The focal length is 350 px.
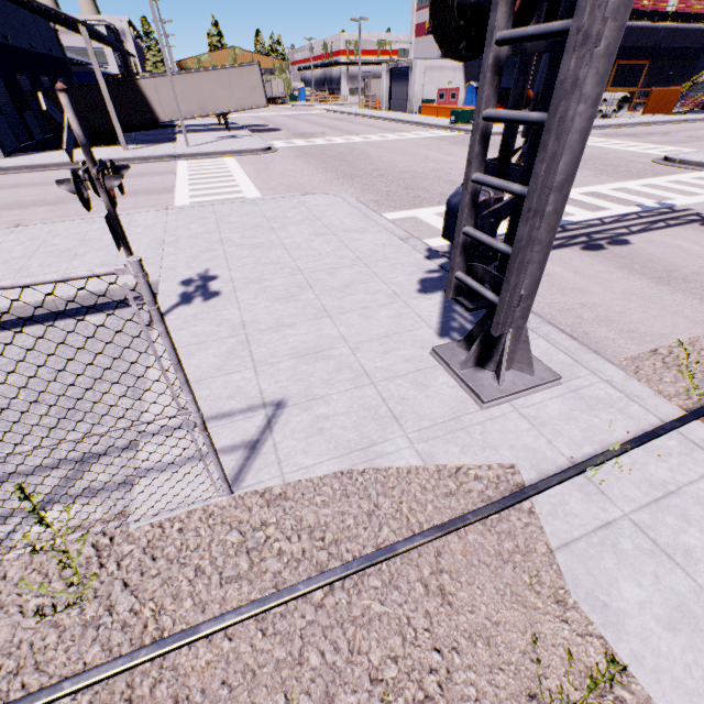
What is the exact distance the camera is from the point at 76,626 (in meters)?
2.23

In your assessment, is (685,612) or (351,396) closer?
(685,612)

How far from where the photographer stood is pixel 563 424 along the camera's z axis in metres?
3.60

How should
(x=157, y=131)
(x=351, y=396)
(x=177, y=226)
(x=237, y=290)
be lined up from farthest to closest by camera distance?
(x=157, y=131), (x=177, y=226), (x=237, y=290), (x=351, y=396)

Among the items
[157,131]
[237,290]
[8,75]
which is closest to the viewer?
[237,290]

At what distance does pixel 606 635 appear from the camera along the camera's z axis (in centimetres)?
222

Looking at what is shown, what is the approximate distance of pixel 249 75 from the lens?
26625mm

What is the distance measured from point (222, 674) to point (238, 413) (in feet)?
7.18

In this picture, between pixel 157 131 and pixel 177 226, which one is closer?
pixel 177 226

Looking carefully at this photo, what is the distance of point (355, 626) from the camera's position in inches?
87.4

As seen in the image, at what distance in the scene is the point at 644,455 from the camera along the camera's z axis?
3.28 metres

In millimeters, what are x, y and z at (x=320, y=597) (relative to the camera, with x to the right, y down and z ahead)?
(-208, 1633, 2338)

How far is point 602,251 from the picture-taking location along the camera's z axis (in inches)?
311

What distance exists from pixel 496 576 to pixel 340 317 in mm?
3740

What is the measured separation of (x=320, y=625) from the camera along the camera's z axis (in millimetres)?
2221

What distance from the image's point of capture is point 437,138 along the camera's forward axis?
24781 mm

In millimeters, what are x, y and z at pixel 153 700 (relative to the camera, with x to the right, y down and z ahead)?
(-1103, 1935, 1956)

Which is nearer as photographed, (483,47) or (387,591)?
(387,591)

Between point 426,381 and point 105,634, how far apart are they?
3.41m

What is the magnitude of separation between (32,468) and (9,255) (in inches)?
261

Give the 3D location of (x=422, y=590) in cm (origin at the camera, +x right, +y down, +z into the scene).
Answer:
(48, 161, 238)

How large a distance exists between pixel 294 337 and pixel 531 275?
302cm

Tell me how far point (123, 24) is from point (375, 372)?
383 ft
